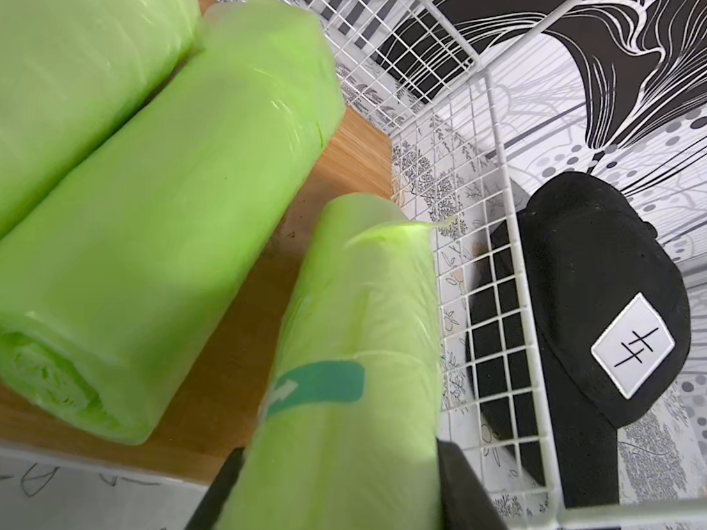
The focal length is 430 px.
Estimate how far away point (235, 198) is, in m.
0.115
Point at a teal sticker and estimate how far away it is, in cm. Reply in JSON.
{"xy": [331, 379], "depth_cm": 8.6}
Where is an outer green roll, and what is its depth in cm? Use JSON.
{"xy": [88, 307], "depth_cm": 8.0}
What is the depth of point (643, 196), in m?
0.500
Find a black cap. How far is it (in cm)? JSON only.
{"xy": [608, 297], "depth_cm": 27.6}
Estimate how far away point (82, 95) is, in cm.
10.4
